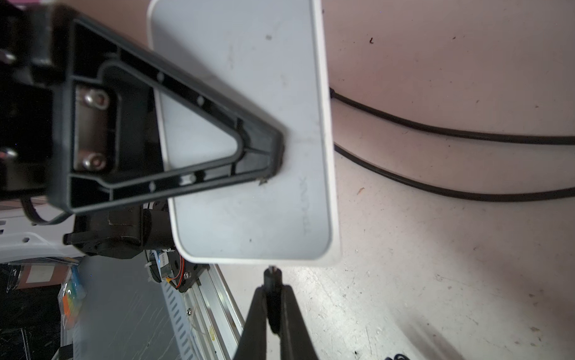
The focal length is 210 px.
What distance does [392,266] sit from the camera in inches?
8.27

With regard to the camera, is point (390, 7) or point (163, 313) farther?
point (163, 313)

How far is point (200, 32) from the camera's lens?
0.078 metres

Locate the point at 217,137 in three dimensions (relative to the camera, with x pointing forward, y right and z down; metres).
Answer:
(0.078, -0.027, -0.015)

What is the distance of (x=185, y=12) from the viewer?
78mm

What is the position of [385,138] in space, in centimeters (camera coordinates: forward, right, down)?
(23.9, 10.5, -4.3)

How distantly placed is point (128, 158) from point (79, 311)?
0.725 meters

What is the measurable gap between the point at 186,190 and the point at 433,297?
0.218 metres

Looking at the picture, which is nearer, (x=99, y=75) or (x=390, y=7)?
(x=99, y=75)

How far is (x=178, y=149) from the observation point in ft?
0.270

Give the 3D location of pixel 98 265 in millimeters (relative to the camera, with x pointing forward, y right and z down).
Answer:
(513, -497, 210)

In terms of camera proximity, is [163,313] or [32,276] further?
[32,276]

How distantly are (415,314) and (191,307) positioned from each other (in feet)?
0.991

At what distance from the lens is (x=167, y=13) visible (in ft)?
0.260

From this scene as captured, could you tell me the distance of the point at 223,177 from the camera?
2.98 inches

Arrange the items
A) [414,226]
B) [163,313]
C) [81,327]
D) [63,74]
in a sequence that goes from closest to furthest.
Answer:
[63,74]
[414,226]
[163,313]
[81,327]

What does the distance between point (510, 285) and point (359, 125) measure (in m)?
0.178

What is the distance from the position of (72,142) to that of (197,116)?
0.044 meters

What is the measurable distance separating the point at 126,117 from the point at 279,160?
0.063 m

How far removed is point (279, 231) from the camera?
0.078 metres

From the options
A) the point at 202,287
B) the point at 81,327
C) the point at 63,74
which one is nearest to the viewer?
the point at 63,74

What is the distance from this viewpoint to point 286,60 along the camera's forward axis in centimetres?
7.2

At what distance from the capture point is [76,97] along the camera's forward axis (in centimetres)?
6.7
